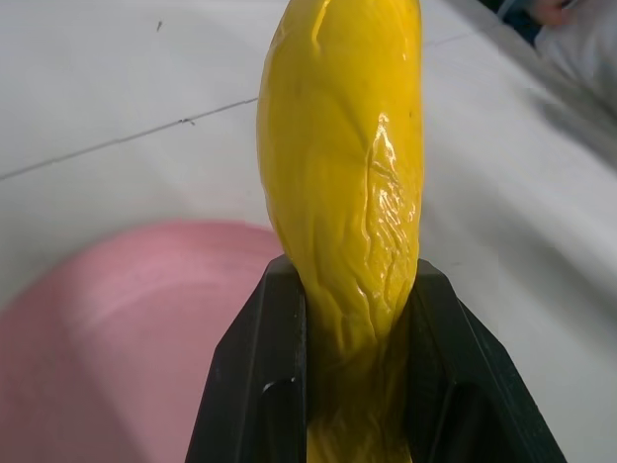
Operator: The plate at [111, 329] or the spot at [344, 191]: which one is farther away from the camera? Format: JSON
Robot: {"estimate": "plate"}
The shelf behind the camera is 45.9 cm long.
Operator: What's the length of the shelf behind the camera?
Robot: 45.9 cm
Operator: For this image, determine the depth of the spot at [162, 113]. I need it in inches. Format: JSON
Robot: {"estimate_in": 10.2}
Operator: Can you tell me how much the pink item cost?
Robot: No, the photo doesn't show its price.
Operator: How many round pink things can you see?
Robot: Just one.
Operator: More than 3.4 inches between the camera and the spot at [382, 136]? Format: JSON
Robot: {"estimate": false}
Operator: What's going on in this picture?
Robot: A black gripper is holding a shiny, wrinkled yellow object above a pale surface, with a round pink item beside it.
